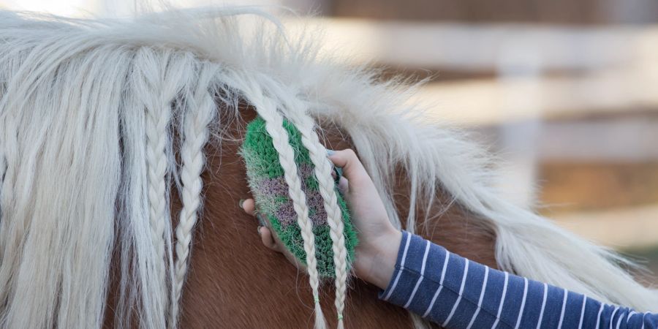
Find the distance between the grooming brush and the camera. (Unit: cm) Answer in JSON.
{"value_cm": 88.9}

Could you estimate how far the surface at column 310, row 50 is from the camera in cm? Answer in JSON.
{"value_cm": 103.4}

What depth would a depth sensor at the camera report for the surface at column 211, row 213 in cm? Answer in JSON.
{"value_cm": 92.3}

